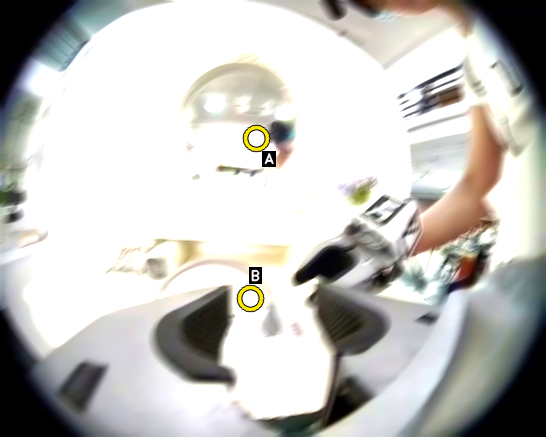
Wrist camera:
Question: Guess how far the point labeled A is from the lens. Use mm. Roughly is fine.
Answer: 452 mm

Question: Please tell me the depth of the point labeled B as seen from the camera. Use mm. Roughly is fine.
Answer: 216 mm

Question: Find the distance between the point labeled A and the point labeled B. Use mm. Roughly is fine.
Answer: 518 mm

